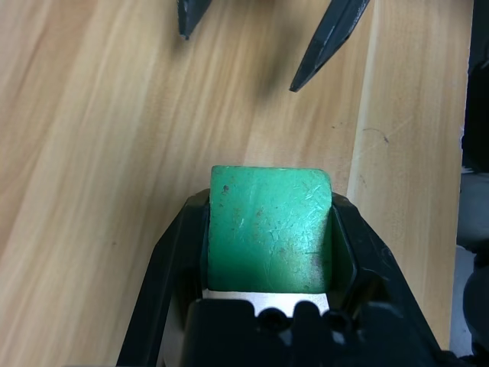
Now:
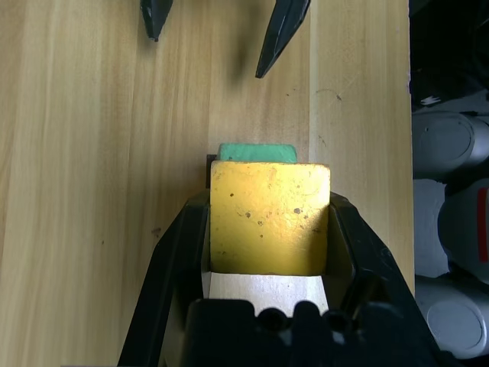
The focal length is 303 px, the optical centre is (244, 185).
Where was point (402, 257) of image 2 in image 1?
[436, 325]
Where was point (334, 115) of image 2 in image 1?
[379, 157]
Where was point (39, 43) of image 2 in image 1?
[99, 37]
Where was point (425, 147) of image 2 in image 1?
[462, 211]
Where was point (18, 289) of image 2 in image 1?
[16, 276]
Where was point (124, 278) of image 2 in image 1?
[127, 287]
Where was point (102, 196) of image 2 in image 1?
[125, 194]
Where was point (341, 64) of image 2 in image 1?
[392, 107]
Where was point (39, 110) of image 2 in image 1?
[83, 98]
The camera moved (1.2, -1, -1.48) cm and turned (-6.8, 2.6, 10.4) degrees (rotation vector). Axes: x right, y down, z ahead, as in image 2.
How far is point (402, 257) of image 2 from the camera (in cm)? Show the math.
Same point in image 1: (436, 325)
Lens distortion: small
Without the rotation = (436, 325) rotated by (6.8, -2.6, -10.4) degrees = (428, 248)
Parallax in x = 428 - 402 = 26 px
Pixels from centre = 428 - 244 = 184 px
Depth = (focal length × move right - pixels from centre × move ahead) / parallax = (303 × 1.2 - 184 × (-1.48)) / 26 = (363.6 - (-272.32)) / 26 = 635.92 / 26 = 24.5 cm
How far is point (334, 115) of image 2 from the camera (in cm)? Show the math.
Same point in image 1: (379, 157)
Lens distortion: small
Without the rotation = (379, 157) rotated by (6.8, -2.6, -10.4) degrees = (355, 98)
Parallax in x = 355 - 334 = 21 px
Pixels from centre = 355 - 244 = 111 px
Depth = (focal length × move right - pixels from centre × move ahead) / parallax = (303 × 1.2 - 111 × (-1.48)) / 21 = (363.6 - (-164.28)) / 21 = 527.88 / 21 = 25.1 cm
